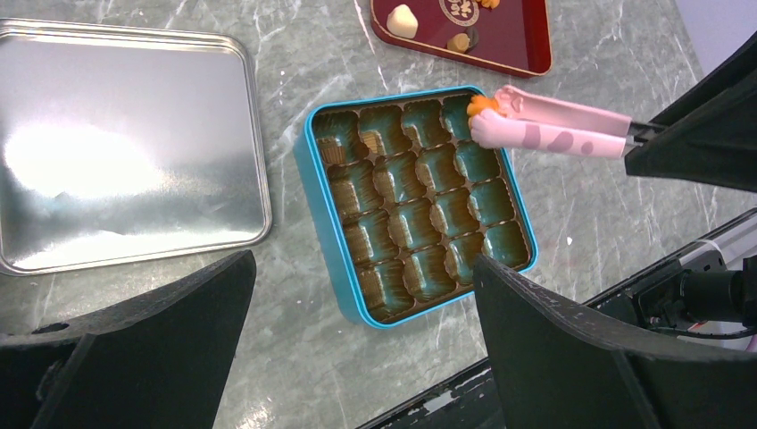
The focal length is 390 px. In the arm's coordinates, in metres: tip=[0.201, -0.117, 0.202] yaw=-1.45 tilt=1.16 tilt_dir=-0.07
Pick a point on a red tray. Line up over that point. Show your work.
Red tray: pixel (511, 51)
Going straight down, the gripper lands at: (281, 287)
Offset right in the image ≈ 0.259 m
Offset up in the image ≈ 0.294 m
Image right, in the arm's axes = (cos(yaw), sin(yaw)) = (cos(-1.45), sin(-1.45)) = (0.121, -0.993)
Image up, in the arm's axes = (-sin(yaw), cos(yaw)) = (0.993, 0.121)
Move = offset right × image right + offset up × image up = 0.259 × (0.121, -0.993) + 0.294 × (0.993, 0.121) = (0.323, -0.222) m
Goal = tip + move = (0.201, -0.117) + (0.323, -0.222) = (0.524, -0.339) m
Distance to move = √(0.323² + (-0.222)²) = 0.392 m
Lined up to begin with (within 0.02 m)? 0.392 ≥ 0.02, so no
